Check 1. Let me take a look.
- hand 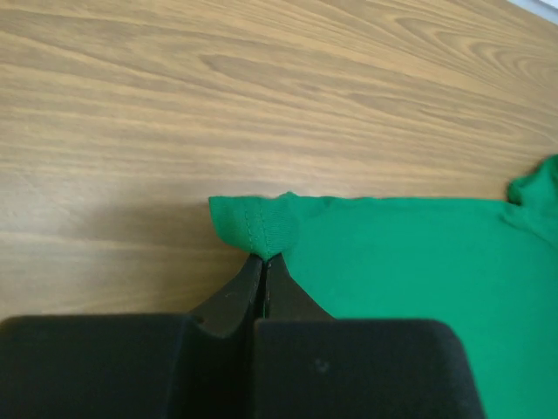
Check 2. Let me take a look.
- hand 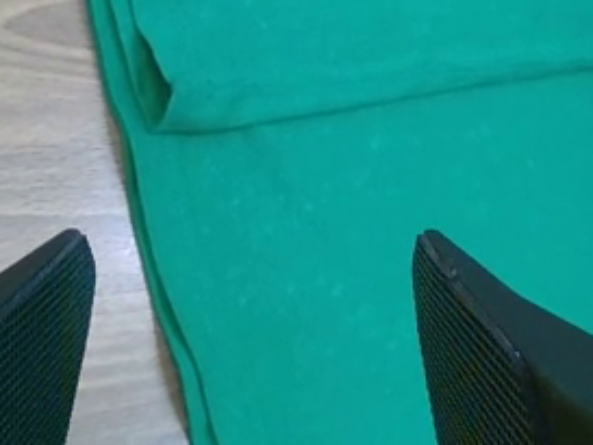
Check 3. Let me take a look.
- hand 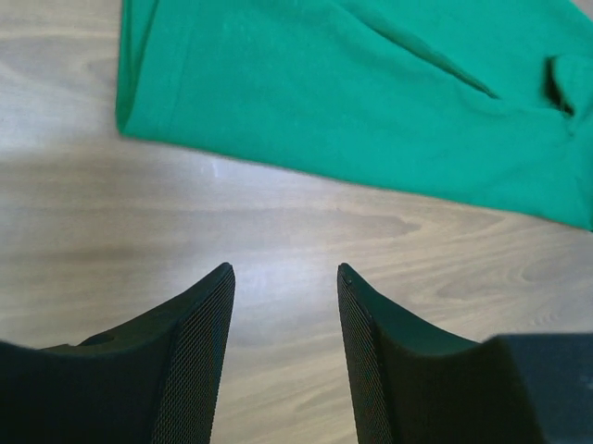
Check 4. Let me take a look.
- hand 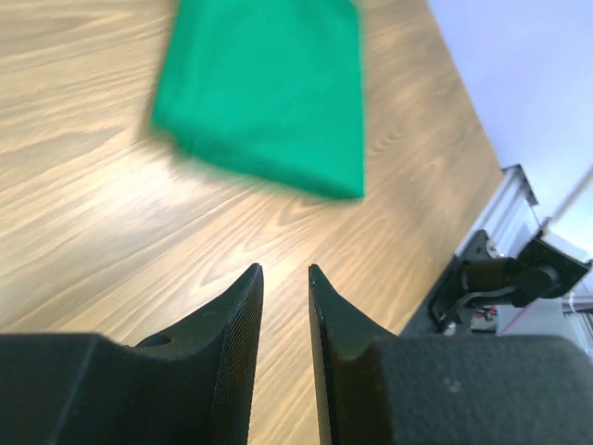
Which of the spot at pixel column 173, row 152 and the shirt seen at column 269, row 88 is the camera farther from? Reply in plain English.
From the camera's viewpoint, the farther of the spot at pixel column 173, row 152 and the shirt seen at column 269, row 88 is the shirt seen at column 269, row 88.

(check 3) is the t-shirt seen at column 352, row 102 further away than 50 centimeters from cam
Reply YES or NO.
NO

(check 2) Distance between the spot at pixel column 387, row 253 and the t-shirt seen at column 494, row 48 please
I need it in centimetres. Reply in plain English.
As the crow flies, the spot at pixel column 387, row 253 to the t-shirt seen at column 494, row 48 is 11.0 centimeters.

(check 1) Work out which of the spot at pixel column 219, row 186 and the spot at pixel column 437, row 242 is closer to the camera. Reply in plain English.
Of the spot at pixel column 437, row 242 and the spot at pixel column 219, row 186, the one nearer the lens is the spot at pixel column 219, row 186.

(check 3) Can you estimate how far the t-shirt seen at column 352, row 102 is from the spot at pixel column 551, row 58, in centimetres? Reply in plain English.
The spot at pixel column 551, row 58 and the t-shirt seen at column 352, row 102 sit about 28.9 centimeters from each other.

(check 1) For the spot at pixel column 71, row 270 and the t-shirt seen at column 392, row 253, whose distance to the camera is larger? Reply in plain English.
Between the spot at pixel column 71, row 270 and the t-shirt seen at column 392, row 253, the greater distance from the camera belongs to the t-shirt seen at column 392, row 253.

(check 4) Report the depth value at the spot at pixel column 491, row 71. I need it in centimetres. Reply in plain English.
The depth of the spot at pixel column 491, row 71 is 62.0 centimeters.

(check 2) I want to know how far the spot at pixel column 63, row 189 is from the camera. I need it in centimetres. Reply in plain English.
By my estimate, the spot at pixel column 63, row 189 is 28.5 centimeters from the camera.

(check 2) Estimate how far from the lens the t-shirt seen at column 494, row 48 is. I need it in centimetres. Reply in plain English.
The t-shirt seen at column 494, row 48 sits 37.7 centimeters from the camera.

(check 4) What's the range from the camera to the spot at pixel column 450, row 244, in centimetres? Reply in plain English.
The camera sees the spot at pixel column 450, row 244 at a depth of 51.3 centimeters.

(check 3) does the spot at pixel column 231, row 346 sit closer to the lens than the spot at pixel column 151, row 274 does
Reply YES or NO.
NO

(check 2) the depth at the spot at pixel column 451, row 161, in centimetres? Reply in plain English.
From the lens, the spot at pixel column 451, row 161 is about 36.1 centimeters away.

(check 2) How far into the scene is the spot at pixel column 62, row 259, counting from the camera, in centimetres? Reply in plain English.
The estimated depth of the spot at pixel column 62, row 259 from the camera is 13.1 centimeters.

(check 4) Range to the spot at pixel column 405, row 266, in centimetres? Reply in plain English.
In camera coordinates, the spot at pixel column 405, row 266 has a depth of 44.1 centimeters.

